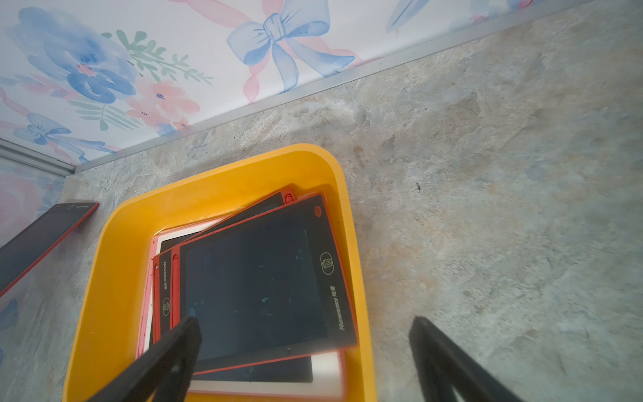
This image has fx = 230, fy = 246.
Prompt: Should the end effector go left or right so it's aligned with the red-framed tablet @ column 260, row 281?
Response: Left

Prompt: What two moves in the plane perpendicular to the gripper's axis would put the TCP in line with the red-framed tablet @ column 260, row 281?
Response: 5.6cm to the left, then 9.5cm down

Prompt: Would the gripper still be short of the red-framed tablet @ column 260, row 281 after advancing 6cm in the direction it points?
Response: Yes

